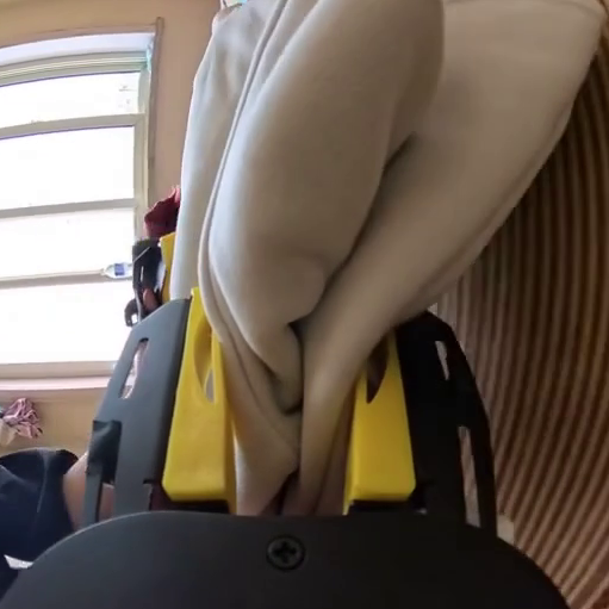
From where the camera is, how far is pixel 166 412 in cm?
7.2

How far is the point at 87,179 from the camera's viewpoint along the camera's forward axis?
1482 millimetres

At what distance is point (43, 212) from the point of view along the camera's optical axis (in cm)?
140.8

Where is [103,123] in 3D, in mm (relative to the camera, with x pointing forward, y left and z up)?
(1430, 1079, 981)

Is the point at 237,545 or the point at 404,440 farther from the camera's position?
the point at 404,440

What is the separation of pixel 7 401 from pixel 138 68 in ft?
6.618

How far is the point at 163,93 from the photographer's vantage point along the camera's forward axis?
1355 millimetres

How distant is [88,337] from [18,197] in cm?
90.5

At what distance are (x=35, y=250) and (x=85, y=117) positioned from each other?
79.2 centimetres

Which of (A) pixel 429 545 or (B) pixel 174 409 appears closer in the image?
(A) pixel 429 545

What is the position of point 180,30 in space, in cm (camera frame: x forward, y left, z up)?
(128.1, 61.4, 140.9)

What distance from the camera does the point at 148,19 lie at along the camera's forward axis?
3.936 ft

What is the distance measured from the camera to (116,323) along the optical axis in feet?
5.478

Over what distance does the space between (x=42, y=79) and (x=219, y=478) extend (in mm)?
2283

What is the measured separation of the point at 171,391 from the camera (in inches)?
3.02

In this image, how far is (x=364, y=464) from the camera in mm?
65

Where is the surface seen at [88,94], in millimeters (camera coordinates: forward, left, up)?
(1388, 1193, 1176)

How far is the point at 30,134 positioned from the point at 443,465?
2188 mm

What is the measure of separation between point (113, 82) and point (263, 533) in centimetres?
216.7

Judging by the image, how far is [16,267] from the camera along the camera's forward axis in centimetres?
141.5

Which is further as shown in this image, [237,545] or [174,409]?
[174,409]
